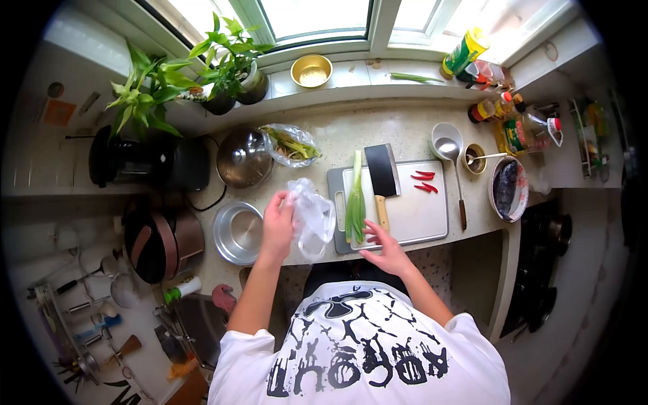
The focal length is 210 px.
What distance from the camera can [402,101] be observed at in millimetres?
639

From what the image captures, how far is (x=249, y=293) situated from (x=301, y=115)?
0.581m

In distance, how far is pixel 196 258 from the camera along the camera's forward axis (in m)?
0.751

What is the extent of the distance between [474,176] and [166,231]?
1.124 m

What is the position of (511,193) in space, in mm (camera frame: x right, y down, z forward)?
(791, -17, 574)

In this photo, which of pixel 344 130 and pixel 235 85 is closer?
pixel 235 85

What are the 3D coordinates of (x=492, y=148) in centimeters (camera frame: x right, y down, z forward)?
(74.3, -21.0, 64.0)

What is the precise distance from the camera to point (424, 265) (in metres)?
1.433

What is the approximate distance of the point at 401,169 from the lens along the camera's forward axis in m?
0.673

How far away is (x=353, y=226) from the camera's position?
2.193 ft

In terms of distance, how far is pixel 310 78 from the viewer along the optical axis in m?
0.553

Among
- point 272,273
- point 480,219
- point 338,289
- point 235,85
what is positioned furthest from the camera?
point 480,219

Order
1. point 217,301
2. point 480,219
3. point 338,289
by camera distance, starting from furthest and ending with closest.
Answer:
point 217,301 > point 480,219 > point 338,289

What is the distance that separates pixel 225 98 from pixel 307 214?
44.2cm

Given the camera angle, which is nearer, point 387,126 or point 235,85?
point 235,85

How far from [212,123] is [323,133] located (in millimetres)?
393

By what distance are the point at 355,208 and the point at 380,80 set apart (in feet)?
1.352

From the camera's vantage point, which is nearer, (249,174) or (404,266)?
(404,266)

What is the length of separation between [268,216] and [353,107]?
49.6 centimetres

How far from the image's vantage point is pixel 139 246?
475 millimetres

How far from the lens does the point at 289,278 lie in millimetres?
1504

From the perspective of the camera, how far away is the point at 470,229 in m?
0.657

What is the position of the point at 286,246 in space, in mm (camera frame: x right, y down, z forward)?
(-62, 95, 397)
